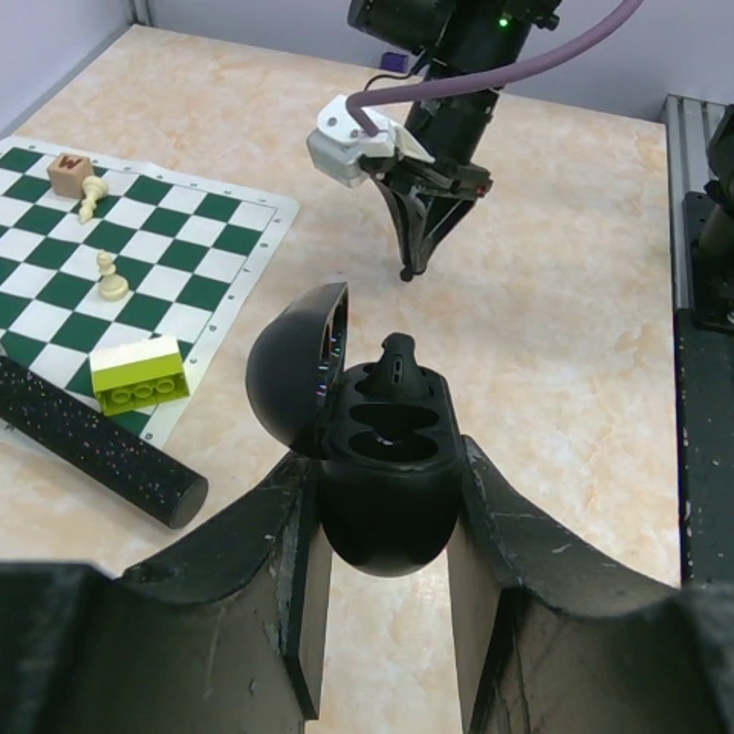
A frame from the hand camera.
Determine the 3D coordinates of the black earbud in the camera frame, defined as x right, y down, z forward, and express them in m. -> [0.002, -0.001, 0.133]
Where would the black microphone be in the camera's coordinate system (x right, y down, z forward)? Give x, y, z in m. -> [-0.218, 0.042, 0.443]
